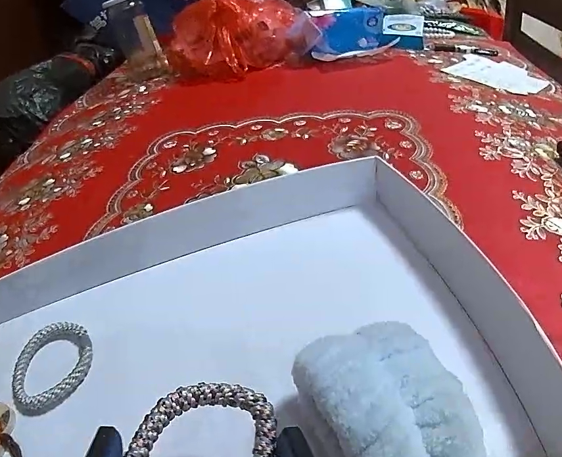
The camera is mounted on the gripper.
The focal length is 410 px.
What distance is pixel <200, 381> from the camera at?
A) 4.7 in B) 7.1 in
B
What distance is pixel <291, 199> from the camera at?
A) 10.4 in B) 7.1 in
A
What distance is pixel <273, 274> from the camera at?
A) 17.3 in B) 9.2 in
B
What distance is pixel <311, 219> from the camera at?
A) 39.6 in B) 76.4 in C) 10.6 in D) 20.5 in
C
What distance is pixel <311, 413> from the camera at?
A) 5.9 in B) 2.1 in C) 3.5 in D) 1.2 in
A
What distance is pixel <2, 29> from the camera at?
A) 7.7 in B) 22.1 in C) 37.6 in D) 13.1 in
C
